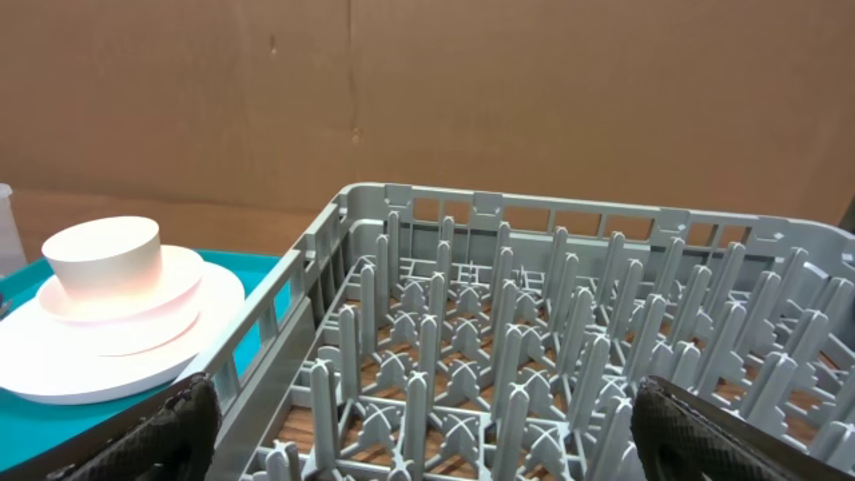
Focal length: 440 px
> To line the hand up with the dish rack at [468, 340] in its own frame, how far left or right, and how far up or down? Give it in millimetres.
Move 36 mm right and 157 mm down.
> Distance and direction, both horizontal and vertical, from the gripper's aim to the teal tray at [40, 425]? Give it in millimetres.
260 mm left and 165 mm down.
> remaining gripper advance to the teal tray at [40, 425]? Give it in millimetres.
Something like 139 mm.
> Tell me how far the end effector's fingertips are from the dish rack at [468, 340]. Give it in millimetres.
The gap is 276 mm.
